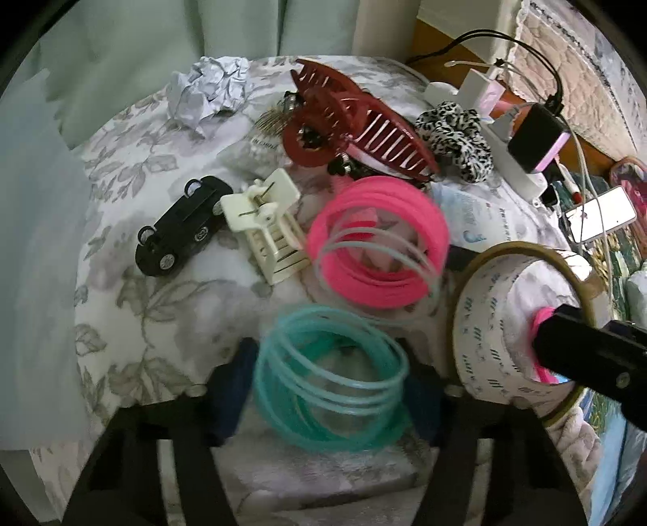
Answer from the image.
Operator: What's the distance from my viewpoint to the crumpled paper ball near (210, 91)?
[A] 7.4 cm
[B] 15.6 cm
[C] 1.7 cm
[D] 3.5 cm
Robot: [B]
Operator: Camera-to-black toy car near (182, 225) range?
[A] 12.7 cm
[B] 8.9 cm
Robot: [A]
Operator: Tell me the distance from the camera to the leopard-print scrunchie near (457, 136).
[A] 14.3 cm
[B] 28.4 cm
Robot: [A]
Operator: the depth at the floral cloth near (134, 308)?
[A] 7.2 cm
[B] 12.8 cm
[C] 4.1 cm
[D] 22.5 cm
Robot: [B]
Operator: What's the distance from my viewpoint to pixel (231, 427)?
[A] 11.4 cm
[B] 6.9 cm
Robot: [B]
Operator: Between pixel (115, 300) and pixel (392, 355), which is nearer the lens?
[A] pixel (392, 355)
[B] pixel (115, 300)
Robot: [A]
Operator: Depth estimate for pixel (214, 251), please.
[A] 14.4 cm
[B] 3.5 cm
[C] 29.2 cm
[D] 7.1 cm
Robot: [A]
